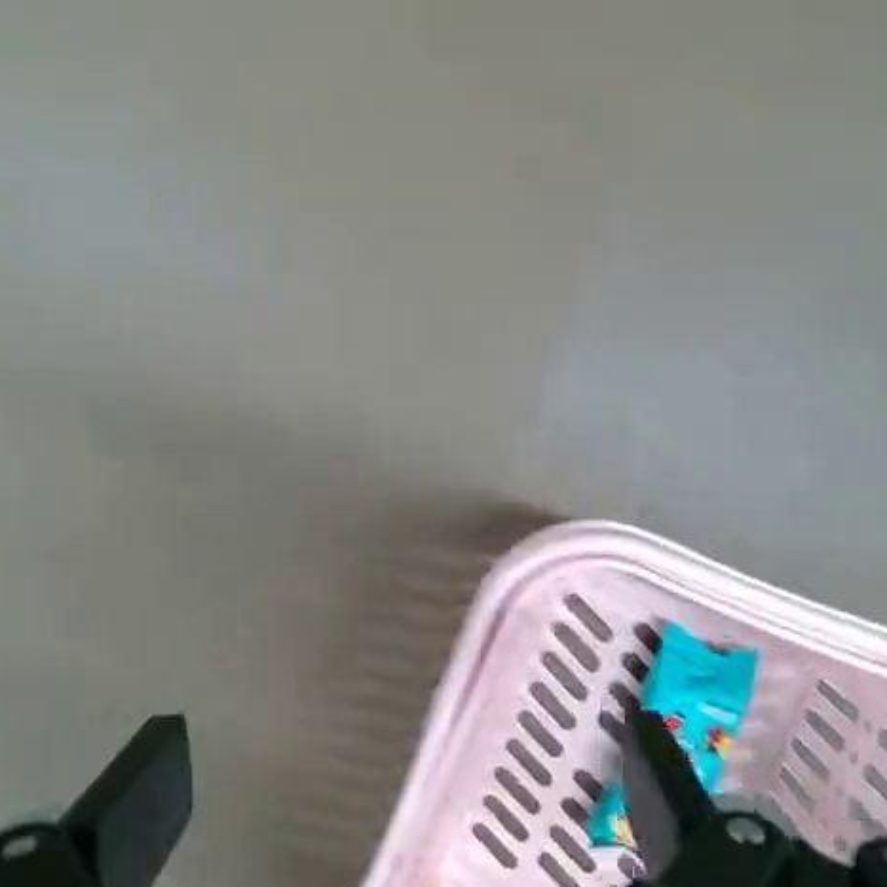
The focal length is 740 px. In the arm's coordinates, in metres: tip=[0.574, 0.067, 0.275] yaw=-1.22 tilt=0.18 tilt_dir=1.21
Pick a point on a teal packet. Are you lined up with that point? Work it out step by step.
Teal packet: pixel (701, 682)
Where the gripper would land: (473, 607)
Offset right in the image ≈ 0.104 m
Offset up in the image ≈ -0.062 m
Image right, in the arm's axes = (cos(yaw), sin(yaw)) = (cos(-1.22), sin(-1.22)) = (0.344, -0.939)
Image up, in the arm's axes = (-sin(yaw), cos(yaw)) = (0.939, 0.344)
Move = offset right × image right + offset up × image up = 0.104 × (0.344, -0.939) + (-0.062) × (0.939, 0.344) = (-0.022, -0.119) m
Target = tip + move = (0.574, 0.067) + (-0.022, -0.119) = (0.552, -0.052) m
Length of the move = √((-0.022)² + (-0.119)²) = 0.121 m
Lined up (within 0.02 m)? 0.121 ≥ 0.02, so no
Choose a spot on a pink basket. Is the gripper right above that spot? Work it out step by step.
Pink basket: pixel (870, 739)
Where the gripper would land: (473, 607)
Offset right in the image ≈ 0.166 m
Offset up in the image ≈ -0.069 m
Image right, in the arm's axes = (cos(yaw), sin(yaw)) = (cos(-1.22), sin(-1.22)) = (0.344, -0.939)
Image up, in the arm's axes = (-sin(yaw), cos(yaw)) = (0.939, 0.344)
Move = offset right × image right + offset up × image up = 0.166 × (0.344, -0.939) + (-0.069) × (0.939, 0.344) = (-0.008, -0.180) m
Target = tip + move = (0.574, 0.067) + (-0.008, -0.180) = (0.566, -0.113) m
Length of the move = √((-0.008)² + (-0.180)²) = 0.180 m
Lined up (within 0.02 m)? 0.180 ≥ 0.02, so no
